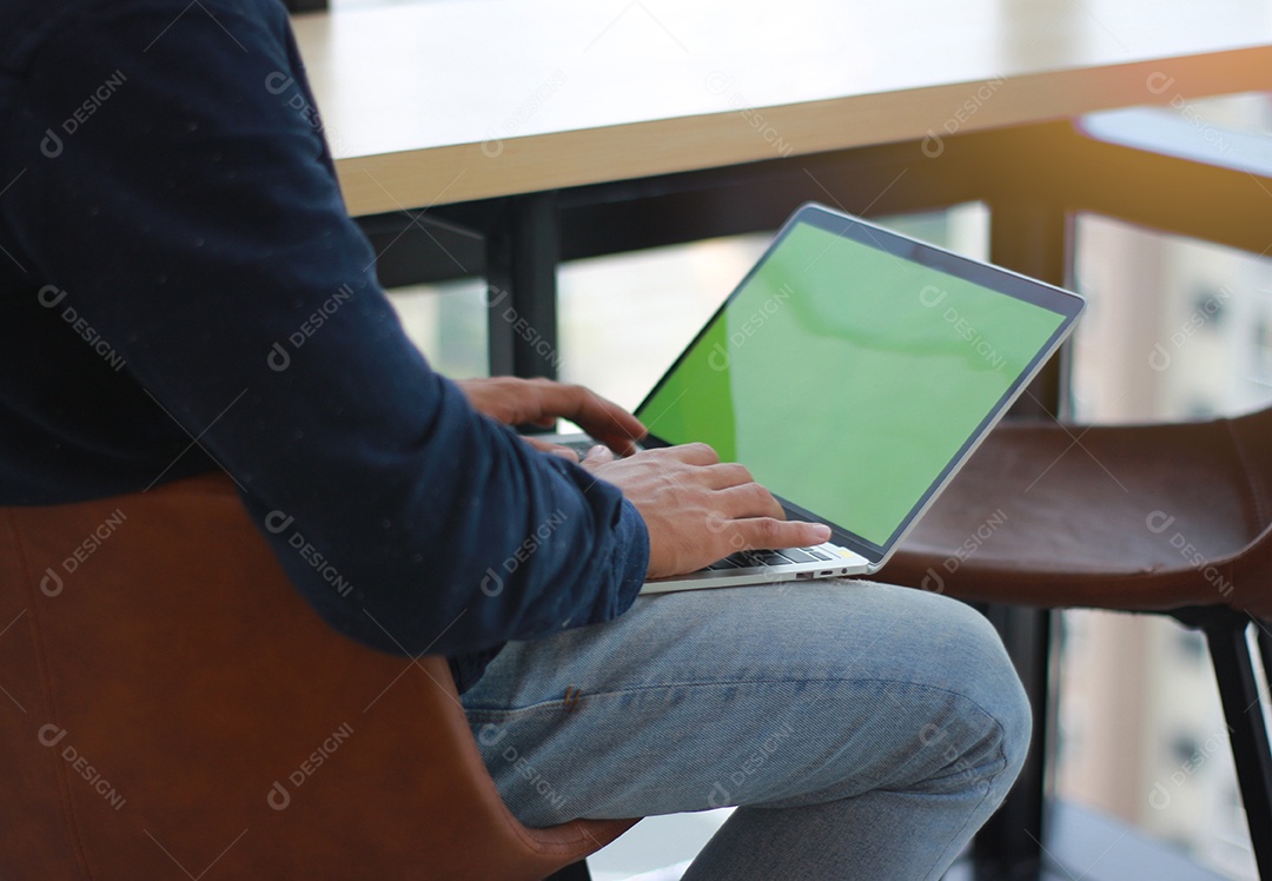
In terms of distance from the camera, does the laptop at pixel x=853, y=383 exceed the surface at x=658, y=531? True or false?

true

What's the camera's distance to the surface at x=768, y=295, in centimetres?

130

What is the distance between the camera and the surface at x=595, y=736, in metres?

1.00

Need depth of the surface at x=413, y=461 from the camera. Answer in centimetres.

86

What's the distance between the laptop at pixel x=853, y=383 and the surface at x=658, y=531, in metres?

0.26

